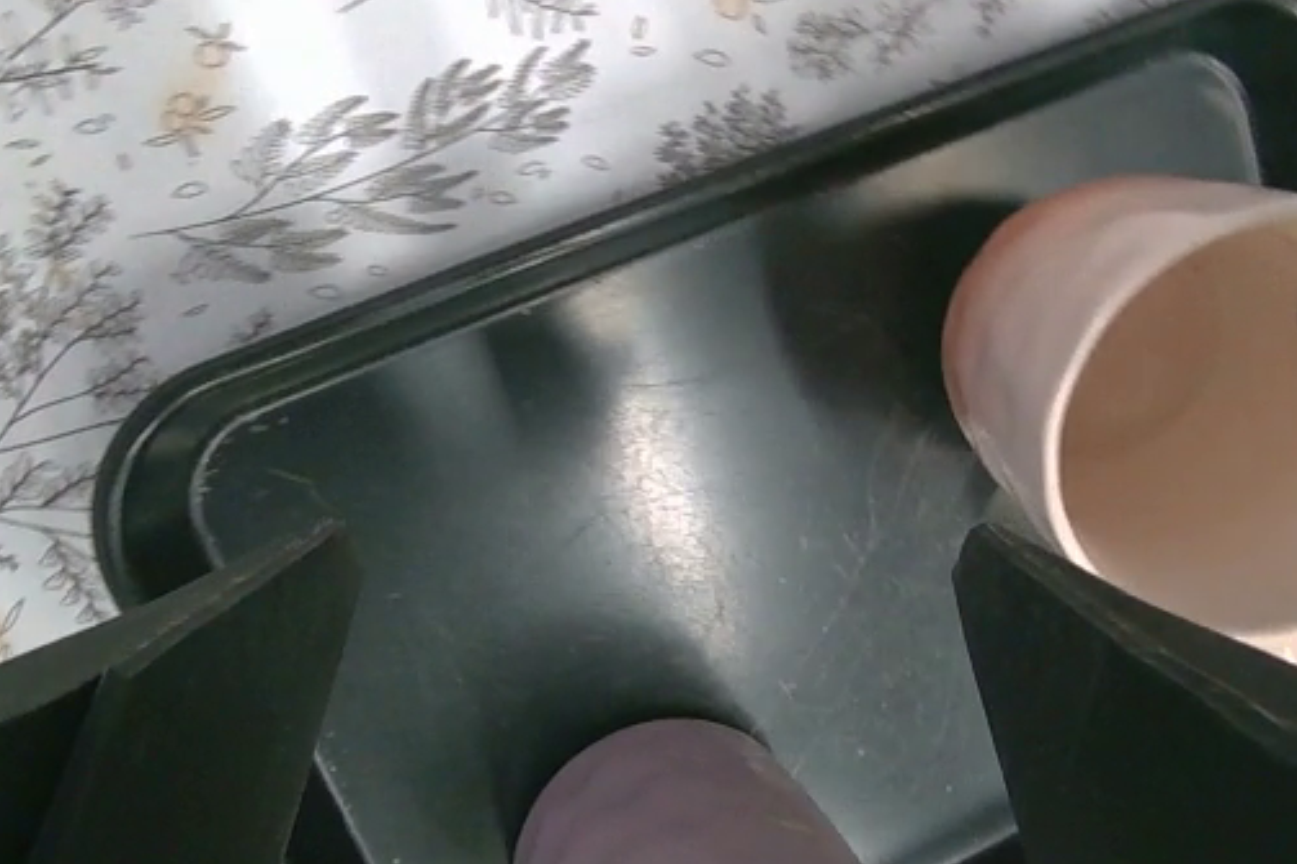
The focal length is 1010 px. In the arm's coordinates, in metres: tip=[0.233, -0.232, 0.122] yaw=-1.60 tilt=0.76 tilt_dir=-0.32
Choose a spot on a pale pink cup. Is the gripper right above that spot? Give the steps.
Pale pink cup: at (1140, 388)
Where the gripper would land: (541, 422)
Error right in the picture ≈ 0.152 m
Error up in the picture ≈ 0.009 m
Picture right, in the arm's axes = (cos(yaw), sin(yaw)) = (cos(-1.60), sin(-1.60)) = (-0.029, -1.000)
Picture up, in the arm's axes = (-sin(yaw), cos(yaw)) = (1.000, -0.029)
Move = error right * picture right + error up * picture up = 0.152 * (-0.029, -1.000) + 0.009 * (1.000, -0.029) = (0.005, -0.152) m
Target = tip + move = (0.233, -0.232) + (0.005, -0.152) = (0.238, -0.384) m
Length of the move = sqrt(0.005^2 + (-0.152)^2) = 0.152 m
Lined up (within 0.02 m)? 0.152 >= 0.02, so no
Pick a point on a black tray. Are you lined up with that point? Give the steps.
Black tray: at (648, 465)
Where the gripper would land: (541, 422)
Error right in the picture ≈ 0.027 m
Error up in the picture ≈ -0.012 m
Picture right, in the arm's axes = (cos(yaw), sin(yaw)) = (cos(-1.60), sin(-1.60)) = (-0.029, -1.000)
Picture up, in the arm's axes = (-sin(yaw), cos(yaw)) = (1.000, -0.029)
Move = error right * picture right + error up * picture up = 0.027 * (-0.029, -1.000) + (-0.012) * (1.000, -0.029) = (-0.013, -0.027) m
Target = tip + move = (0.233, -0.232) + (-0.013, -0.027) = (0.220, -0.259) m
Length of the move = sqrt((-0.013)^2 + (-0.027)^2) = 0.030 m
Lined up (within 0.02 m)? 0.030 >= 0.02, so no
